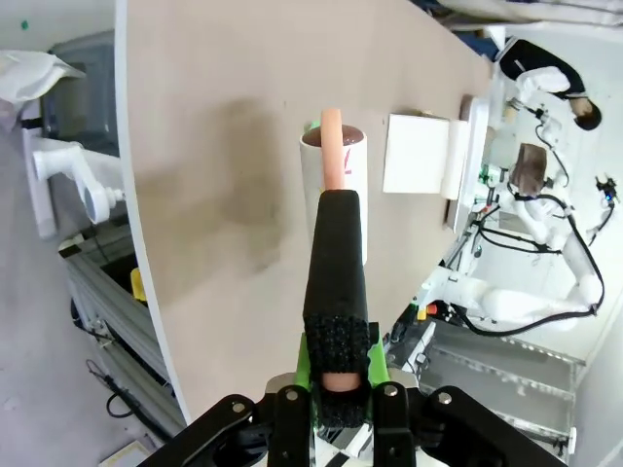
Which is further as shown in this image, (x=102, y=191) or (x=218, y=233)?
(x=102, y=191)

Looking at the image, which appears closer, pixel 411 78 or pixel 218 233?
pixel 218 233

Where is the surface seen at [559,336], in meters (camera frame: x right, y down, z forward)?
(2.969, 1.036, 3.548)

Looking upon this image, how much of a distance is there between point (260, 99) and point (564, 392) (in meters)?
4.45

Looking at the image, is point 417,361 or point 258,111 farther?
point 417,361

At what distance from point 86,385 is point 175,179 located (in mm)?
1233

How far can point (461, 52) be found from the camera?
64.7cm

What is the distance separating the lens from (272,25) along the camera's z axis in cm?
21.4

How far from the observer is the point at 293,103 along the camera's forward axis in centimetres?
26.3

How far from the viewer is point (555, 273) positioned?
3.31 metres

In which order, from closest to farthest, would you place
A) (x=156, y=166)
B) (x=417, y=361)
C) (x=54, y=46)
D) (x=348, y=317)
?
(x=348, y=317) < (x=156, y=166) < (x=54, y=46) < (x=417, y=361)

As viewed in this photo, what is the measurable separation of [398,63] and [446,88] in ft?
0.84

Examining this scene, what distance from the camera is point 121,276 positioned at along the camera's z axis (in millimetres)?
850

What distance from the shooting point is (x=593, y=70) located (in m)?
2.48

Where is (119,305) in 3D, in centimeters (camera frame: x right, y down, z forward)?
(-38.7, 10.5, 60.3)

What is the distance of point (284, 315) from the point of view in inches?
13.77

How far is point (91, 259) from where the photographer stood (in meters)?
0.79

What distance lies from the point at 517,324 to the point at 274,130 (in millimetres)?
1178

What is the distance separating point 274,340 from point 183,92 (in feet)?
0.81

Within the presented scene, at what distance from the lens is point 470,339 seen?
13.106 ft

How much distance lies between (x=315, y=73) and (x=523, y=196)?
3.805 ft

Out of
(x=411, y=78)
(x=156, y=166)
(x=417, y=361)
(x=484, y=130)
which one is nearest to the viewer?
(x=156, y=166)

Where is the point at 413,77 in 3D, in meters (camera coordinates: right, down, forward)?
(0.136, -0.250, 0.449)
